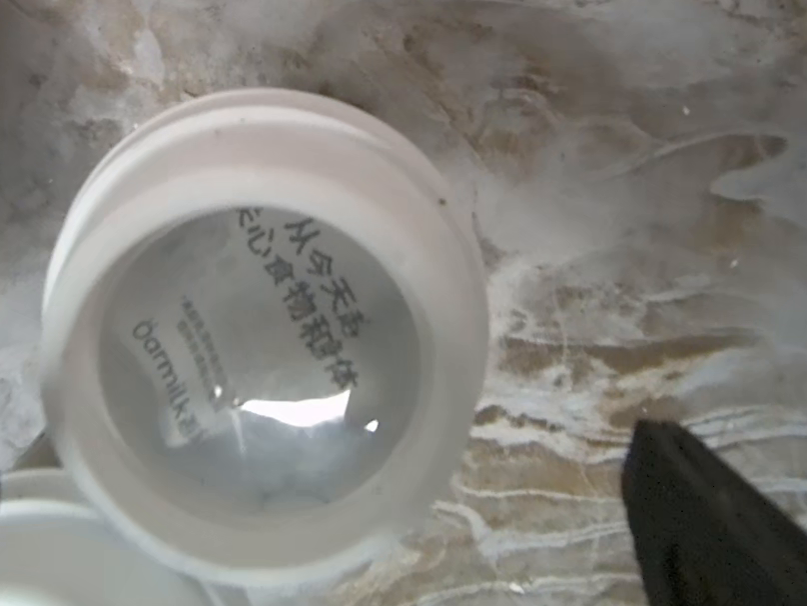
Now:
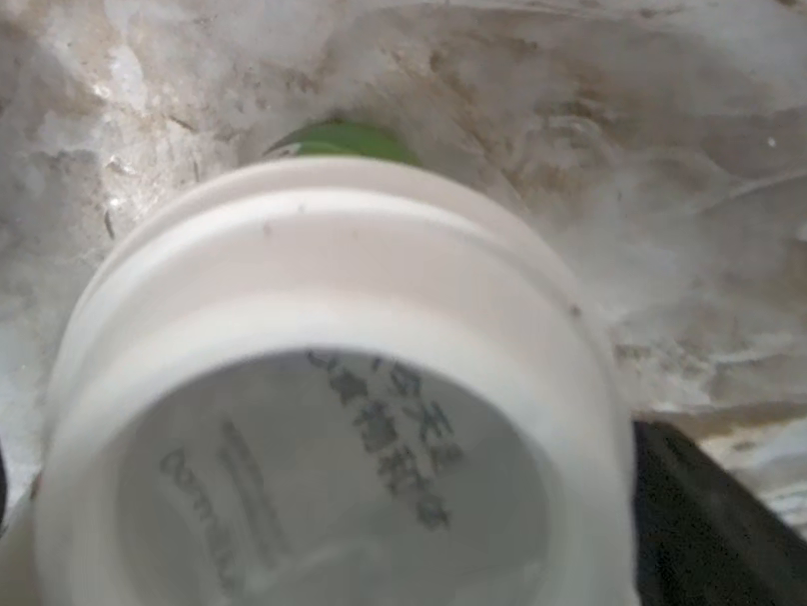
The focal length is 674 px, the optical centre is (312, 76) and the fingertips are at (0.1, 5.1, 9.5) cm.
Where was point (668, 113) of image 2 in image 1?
[601, 86]
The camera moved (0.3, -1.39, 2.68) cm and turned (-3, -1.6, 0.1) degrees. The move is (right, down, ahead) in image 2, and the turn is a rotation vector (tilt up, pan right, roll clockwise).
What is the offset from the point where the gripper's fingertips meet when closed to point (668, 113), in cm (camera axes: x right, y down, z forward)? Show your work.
In image 1: (601, 86)
Lens distortion: small
With the camera's turn undone = (601, 86) rotated by (3, 1.6, -0.1) degrees = (624, 50)
Disparity in y = 50 - 113 = -63 px
Pixels from centre = 50 - 76 = -26 px
Depth = (focal length * move down - pixels from centre * move ahead) / disparity = (674 * (-1.39) - (-26) * 2.68) / (-63) = (-936.86 - (-69.68)) / (-63) = -867.18 / (-63) = 13.8 cm
Right of the camera = (x - centre x) * depth / focal length = (668 - 312) * 13.8 / 674 = 7.3 cm
Down from the camera = (y - centre y) * depth / focal length = (113 - 76) * 13.8 / 674 = 0.8 cm
From the fingertips = (right, down, depth) - fingertips = (7.3, 0.8, 13.8) - (0.1, 5.1, 9.5) = (7.2, -4.3, 4.3) cm
Would the fingertips close on that exact spot? no
